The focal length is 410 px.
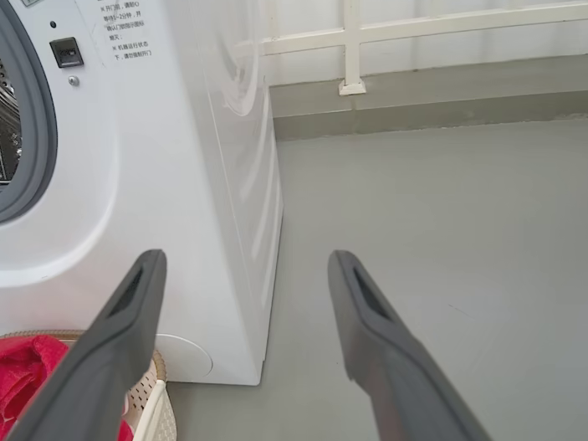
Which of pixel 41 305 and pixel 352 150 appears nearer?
pixel 41 305

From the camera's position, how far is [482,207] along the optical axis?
2.938 ft

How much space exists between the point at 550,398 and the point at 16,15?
72.4 centimetres

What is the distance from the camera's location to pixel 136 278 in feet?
0.30

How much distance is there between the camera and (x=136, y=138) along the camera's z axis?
33.9 centimetres

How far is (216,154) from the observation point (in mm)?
392

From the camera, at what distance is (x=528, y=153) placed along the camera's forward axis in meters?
1.05

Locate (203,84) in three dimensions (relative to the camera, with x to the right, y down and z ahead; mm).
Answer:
(-81, -121, 363)

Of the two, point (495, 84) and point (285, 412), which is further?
point (495, 84)

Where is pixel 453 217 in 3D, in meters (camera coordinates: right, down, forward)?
(0.314, -0.004, 0.875)

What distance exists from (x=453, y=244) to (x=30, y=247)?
70.4 cm

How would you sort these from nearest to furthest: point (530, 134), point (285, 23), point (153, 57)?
point (153, 57)
point (530, 134)
point (285, 23)

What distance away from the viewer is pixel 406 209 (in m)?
0.91

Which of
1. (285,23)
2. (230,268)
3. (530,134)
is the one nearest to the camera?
(230,268)

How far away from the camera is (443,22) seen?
120.0 cm

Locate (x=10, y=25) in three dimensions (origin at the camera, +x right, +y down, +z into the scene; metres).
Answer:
(-0.229, -0.160, 0.304)

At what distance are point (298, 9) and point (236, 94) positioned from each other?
887mm

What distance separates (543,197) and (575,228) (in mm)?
105

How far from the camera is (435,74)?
4.378 ft

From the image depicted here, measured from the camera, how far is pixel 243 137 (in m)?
0.53

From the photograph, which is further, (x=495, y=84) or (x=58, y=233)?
(x=495, y=84)

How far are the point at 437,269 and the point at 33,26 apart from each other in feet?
2.26

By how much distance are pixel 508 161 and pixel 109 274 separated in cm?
92.8
